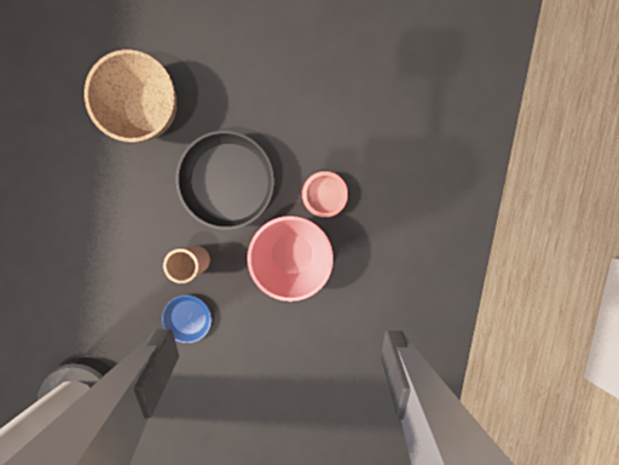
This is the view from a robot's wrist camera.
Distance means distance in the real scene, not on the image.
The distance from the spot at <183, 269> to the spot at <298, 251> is 136 millimeters.
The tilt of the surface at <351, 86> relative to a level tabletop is 0 deg.
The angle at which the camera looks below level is 86 deg.
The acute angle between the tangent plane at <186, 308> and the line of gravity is 89 deg.
